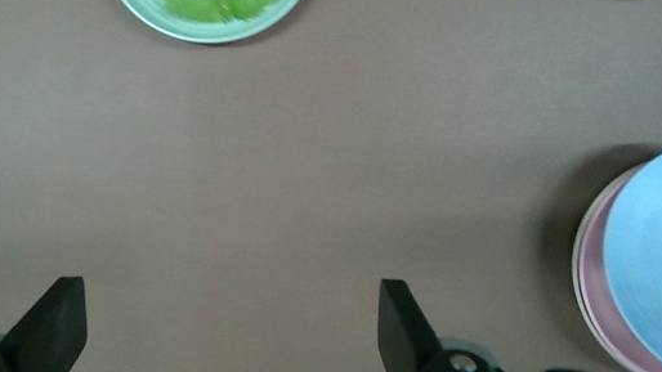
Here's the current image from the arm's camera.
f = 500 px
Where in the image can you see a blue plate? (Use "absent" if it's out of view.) (x=645, y=258)
